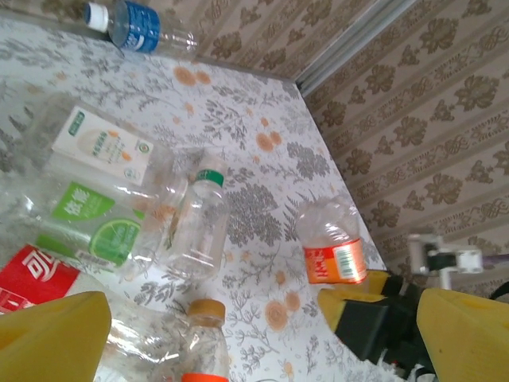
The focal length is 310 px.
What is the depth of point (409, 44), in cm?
65.4
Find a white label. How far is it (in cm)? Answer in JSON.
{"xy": [89, 139], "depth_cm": 30.8}
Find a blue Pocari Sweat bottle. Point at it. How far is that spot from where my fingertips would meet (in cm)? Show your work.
Where the fingertips would meet: at (263, 304), depth ≈ 9.4 cm
Blue Pocari Sweat bottle: at (135, 27), depth ≈ 42.1 cm
Forward = object depth - fingertip depth = 42.1 - 9.4 = 32.7 cm
Right of the fingertips ≈ -16.9 cm
Down from the fingertips ≈ -25.9 cm
Total distance = sqrt(forward^2 + right^2 + down^2) = sqrt(32.7^2 + (-16.9)^2 + (-25.9)^2) = 45.0 cm
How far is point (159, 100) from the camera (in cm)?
46.2
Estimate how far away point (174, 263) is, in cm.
32.8
